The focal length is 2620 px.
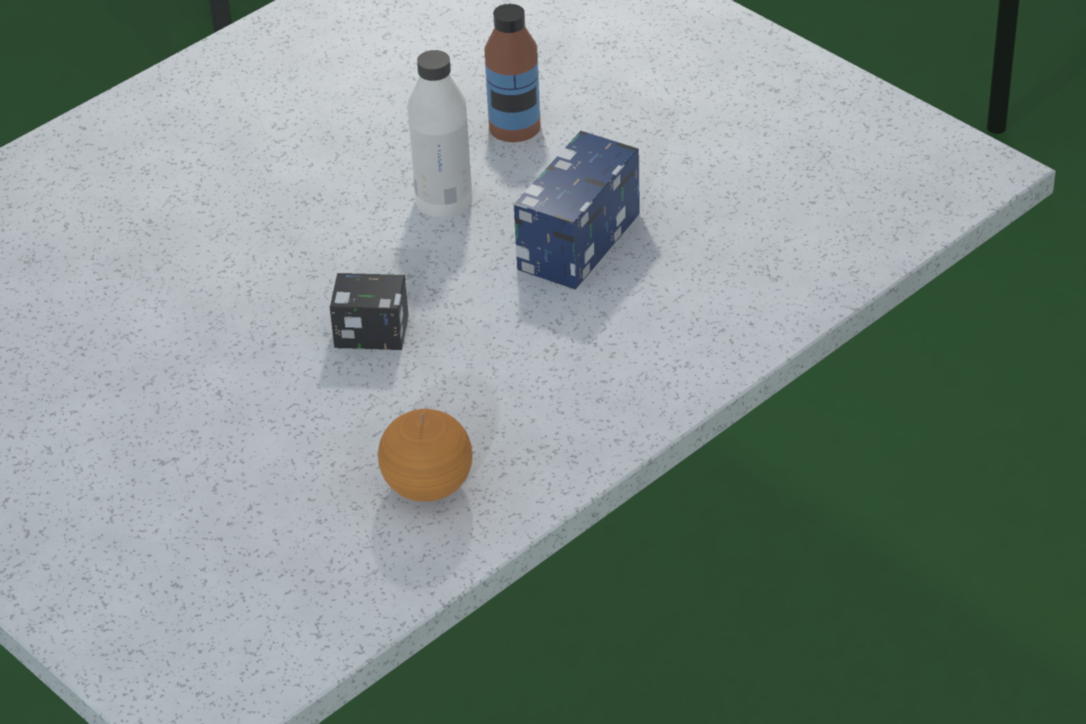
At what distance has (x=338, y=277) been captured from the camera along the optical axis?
7.595 feet

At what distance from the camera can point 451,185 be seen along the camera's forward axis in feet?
7.968

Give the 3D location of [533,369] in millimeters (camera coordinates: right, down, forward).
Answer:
(-9, 6, 2290)

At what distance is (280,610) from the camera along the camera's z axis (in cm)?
208.6

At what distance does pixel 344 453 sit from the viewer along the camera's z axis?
2.218 meters

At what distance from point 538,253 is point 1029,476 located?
3.793ft

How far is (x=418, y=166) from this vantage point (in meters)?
2.422

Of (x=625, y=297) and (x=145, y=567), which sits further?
(x=625, y=297)

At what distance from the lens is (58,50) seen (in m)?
4.079

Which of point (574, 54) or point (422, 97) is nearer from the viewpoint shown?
point (422, 97)

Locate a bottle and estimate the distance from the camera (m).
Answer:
(512, 77), 2.483 m

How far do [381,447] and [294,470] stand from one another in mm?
99

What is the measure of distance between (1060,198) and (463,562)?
1.833 metres

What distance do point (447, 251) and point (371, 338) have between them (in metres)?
0.149

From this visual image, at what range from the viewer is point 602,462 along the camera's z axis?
220.0cm

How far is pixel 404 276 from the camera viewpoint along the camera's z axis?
231.4cm

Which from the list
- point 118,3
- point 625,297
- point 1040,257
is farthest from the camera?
point 118,3

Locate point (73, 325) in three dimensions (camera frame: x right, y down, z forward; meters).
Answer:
(-0.422, -0.032, 2.354)
